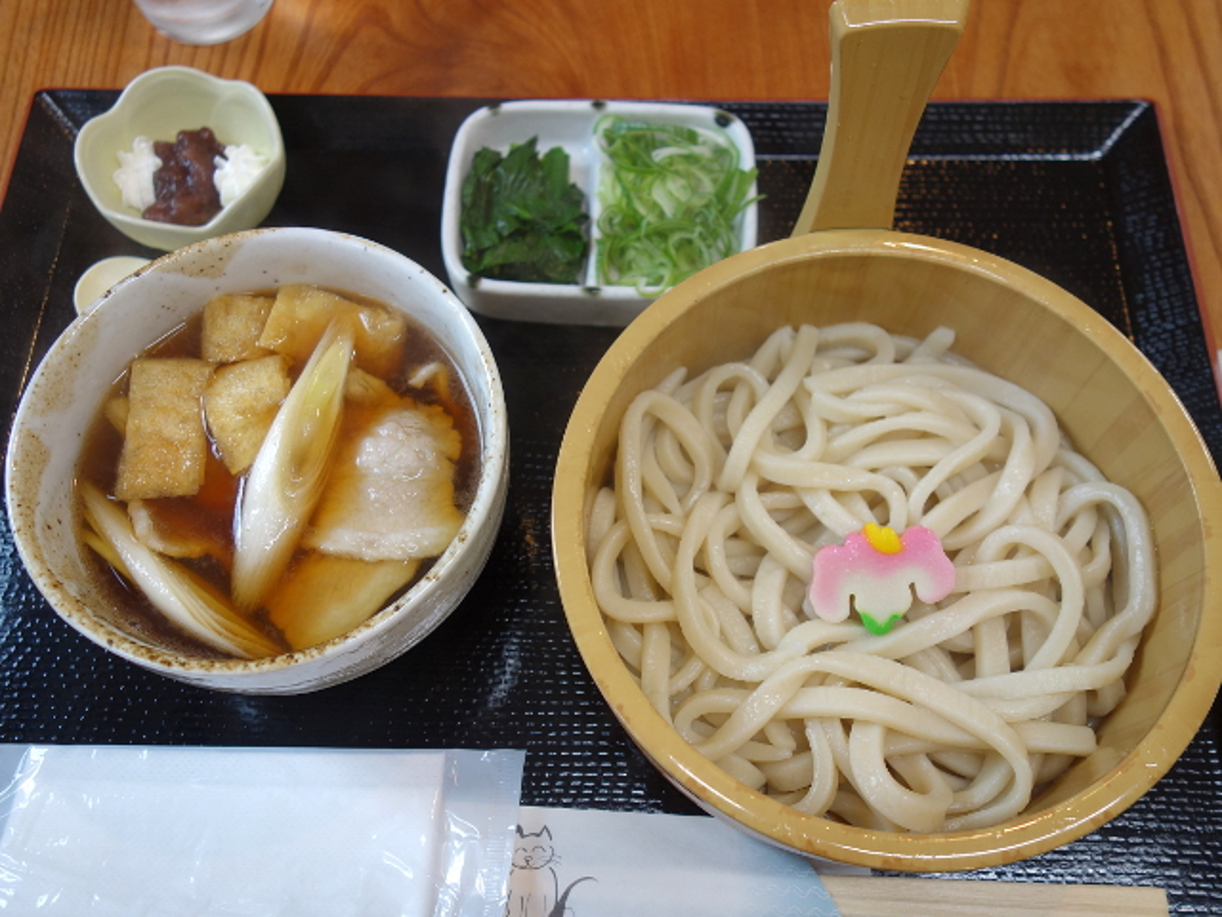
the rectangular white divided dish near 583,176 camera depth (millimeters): 409
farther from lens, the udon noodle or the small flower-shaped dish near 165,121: small flower-shaped dish
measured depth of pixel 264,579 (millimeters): 302
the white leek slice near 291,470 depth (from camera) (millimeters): 307
